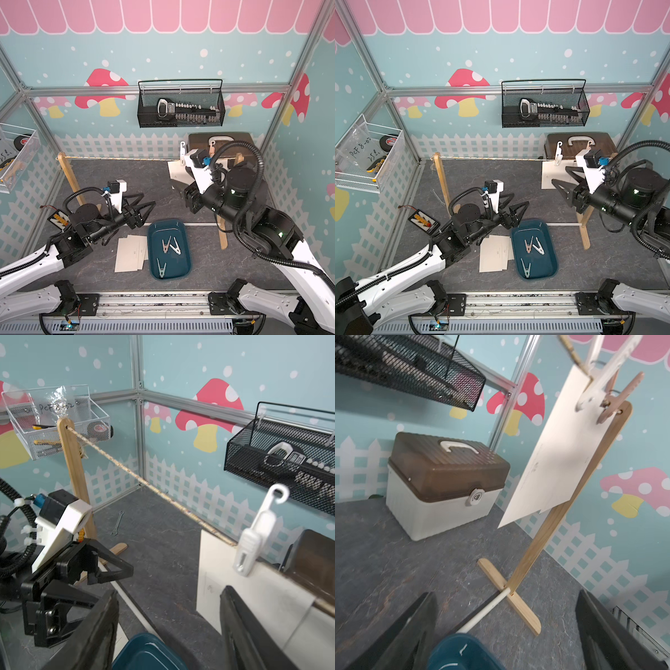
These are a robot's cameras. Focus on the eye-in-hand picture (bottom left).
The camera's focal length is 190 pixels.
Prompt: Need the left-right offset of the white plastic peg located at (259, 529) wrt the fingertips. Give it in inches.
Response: right by 2.8 in

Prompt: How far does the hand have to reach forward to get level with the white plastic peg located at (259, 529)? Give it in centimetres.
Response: 5.9 cm

